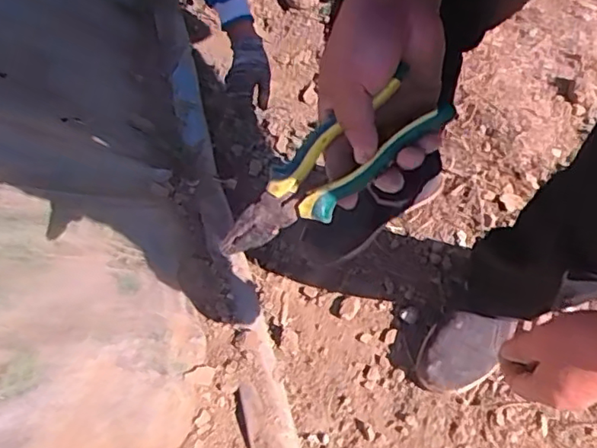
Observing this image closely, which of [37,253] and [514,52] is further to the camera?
[514,52]

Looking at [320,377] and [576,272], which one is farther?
[320,377]

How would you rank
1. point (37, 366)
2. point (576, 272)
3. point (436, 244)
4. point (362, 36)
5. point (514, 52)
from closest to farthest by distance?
point (362, 36), point (576, 272), point (37, 366), point (436, 244), point (514, 52)

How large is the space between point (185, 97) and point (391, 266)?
1.710ft

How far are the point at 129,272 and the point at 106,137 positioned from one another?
0.930 ft

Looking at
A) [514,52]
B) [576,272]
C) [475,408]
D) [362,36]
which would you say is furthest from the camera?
[514,52]

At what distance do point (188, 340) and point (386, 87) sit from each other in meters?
0.525

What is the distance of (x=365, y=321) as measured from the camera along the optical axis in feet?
2.869

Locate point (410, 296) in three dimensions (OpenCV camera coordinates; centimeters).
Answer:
(17.1, 11.1, 87.7)

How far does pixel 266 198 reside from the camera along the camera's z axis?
446 mm

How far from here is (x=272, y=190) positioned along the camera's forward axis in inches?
17.39

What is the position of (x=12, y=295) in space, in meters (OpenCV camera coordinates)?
(-0.368, 0.092, 0.741)

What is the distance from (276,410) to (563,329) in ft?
1.408

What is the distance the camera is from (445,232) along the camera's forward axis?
943mm

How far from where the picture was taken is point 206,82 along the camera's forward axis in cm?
124.9

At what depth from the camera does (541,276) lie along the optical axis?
1.887ft

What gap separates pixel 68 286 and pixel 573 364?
63.2 centimetres

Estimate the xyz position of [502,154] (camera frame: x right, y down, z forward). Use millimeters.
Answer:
(355, -121, 1004)

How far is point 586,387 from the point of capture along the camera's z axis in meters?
0.435

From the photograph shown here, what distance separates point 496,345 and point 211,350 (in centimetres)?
39.8

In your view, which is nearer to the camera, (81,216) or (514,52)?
(81,216)

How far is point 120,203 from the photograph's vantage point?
92.2 cm

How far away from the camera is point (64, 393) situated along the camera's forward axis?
70.6cm
